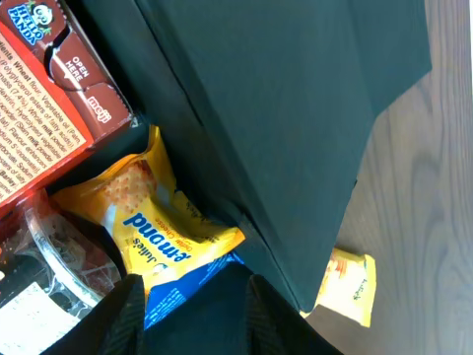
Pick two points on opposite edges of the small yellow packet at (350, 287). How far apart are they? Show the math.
Physical span ≈ 5.6 cm
Opposite edges: (342, 314), (361, 256)
Apparent span = √((361 - 342)² + (314 - 256)²) = 61 px
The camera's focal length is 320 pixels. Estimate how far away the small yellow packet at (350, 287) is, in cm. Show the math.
Distance = focal length · physical span / apparent span = 320 · 5.6 / 61 = 29.4 cm
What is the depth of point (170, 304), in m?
0.173
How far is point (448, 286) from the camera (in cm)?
43.9
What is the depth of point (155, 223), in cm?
14.1
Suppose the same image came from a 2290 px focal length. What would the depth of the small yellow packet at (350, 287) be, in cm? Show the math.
Distance = focal length · physical span / apparent span = 2290 · 5.6 / 61 = 210.2 cm
